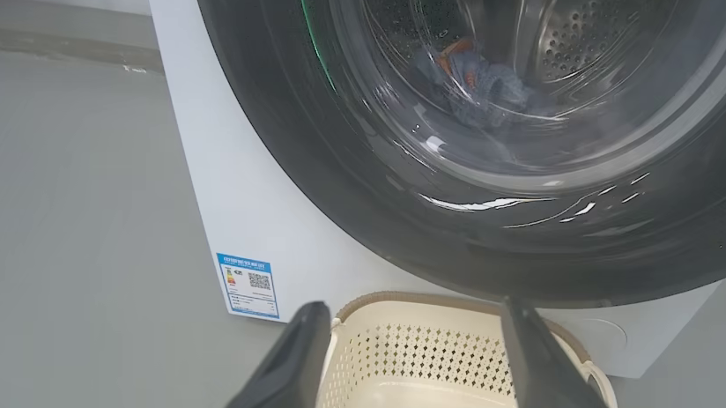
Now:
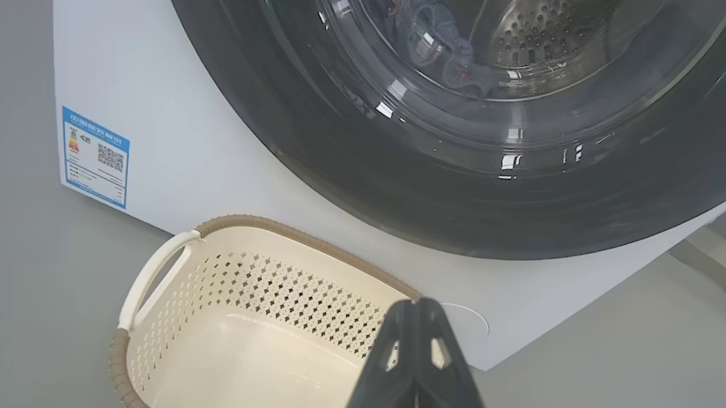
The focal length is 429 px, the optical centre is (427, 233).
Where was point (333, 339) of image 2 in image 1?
[475, 384]
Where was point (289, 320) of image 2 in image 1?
[431, 376]
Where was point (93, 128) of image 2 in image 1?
[241, 262]
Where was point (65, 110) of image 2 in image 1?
[218, 255]
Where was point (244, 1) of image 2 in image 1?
[319, 130]
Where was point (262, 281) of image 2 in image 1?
[400, 347]
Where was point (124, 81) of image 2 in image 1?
[253, 219]
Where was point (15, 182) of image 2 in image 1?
[196, 320]
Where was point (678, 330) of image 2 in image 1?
out of view
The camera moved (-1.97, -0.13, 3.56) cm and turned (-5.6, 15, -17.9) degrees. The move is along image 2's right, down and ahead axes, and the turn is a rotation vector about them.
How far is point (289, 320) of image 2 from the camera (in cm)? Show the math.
Same point in image 1: (431, 376)
Lens distortion: small
Without the rotation = (431, 376) rotated by (5.6, -15, 17.9) degrees = (280, 313)
Disparity in x = 280 − 289 = -9 px, too small to triangulate
Depth ≈ 50.8 cm
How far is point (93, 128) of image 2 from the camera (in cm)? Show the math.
Same point in image 1: (241, 262)
Lens distortion: too large to triangulate
Depth ≈ 39.4 cm
